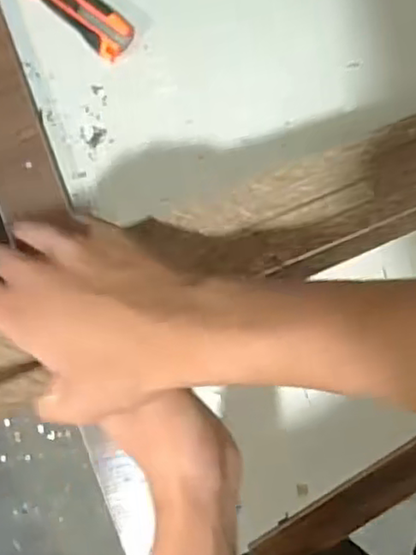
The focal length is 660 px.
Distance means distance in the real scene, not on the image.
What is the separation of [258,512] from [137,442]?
325 millimetres

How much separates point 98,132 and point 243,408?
325 millimetres

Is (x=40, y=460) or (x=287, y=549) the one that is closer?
(x=287, y=549)

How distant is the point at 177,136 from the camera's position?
0.700 meters

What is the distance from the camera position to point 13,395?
352mm

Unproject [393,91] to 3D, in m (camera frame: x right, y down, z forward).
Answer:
(0.182, -0.178, 0.691)

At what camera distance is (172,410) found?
385 millimetres

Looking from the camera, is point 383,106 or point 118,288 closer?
point 118,288

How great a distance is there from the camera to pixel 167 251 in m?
0.424

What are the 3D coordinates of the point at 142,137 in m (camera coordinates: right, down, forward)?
(-0.068, -0.140, 0.702)

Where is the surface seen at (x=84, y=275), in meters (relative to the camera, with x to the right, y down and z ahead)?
(-0.065, 0.000, 0.345)

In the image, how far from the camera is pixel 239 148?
2.275ft

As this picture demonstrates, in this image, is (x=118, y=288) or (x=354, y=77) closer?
(x=118, y=288)

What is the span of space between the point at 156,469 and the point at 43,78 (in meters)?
0.475

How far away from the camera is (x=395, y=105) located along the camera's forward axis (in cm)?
69.3

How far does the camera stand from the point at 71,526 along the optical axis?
141.9cm

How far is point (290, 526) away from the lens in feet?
2.142

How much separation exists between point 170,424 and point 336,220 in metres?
0.183

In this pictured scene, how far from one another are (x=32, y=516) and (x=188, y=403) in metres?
1.206

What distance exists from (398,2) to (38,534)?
1.259m

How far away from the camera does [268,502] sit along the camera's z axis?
26.10 inches

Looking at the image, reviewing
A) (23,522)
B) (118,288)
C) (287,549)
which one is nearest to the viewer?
(118,288)

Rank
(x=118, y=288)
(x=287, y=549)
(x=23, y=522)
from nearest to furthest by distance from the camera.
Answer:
1. (x=118, y=288)
2. (x=287, y=549)
3. (x=23, y=522)
